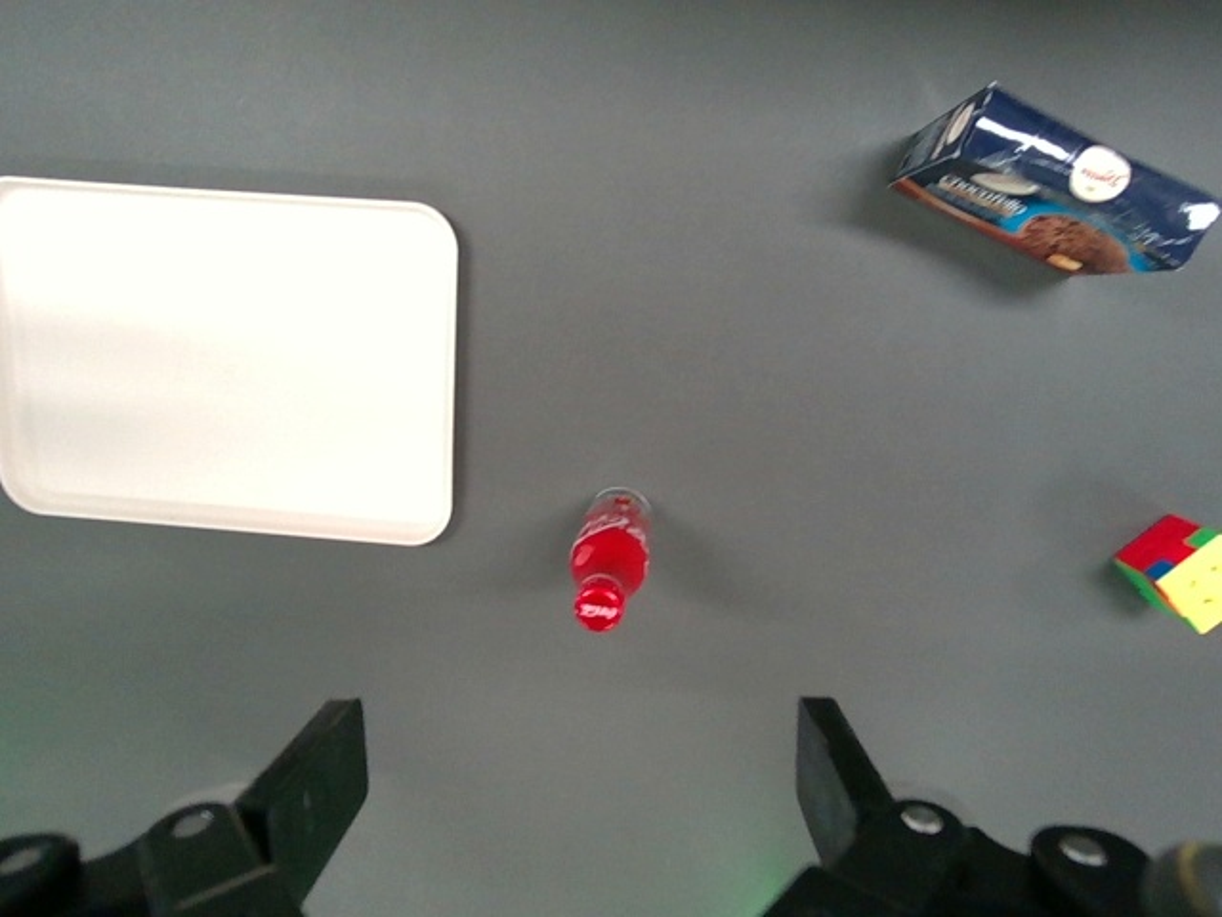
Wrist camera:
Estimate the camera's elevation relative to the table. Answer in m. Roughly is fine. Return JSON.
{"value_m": 0.58}

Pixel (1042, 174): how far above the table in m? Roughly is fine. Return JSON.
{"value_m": 0.12}

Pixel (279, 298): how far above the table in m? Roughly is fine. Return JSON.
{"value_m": 0.00}

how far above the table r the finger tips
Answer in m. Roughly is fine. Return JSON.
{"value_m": 0.44}

